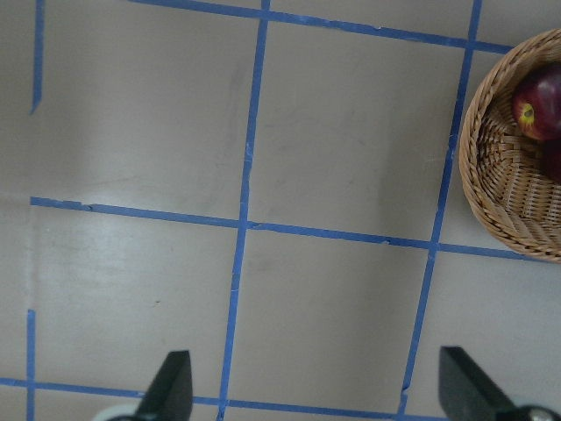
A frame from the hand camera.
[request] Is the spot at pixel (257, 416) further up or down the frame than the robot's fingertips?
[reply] down
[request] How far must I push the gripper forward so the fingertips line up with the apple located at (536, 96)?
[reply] roughly 0.274 m
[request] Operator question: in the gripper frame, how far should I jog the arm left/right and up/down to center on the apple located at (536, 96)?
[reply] right by 0.248 m and up by 0.145 m
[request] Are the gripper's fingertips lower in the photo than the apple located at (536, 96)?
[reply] yes
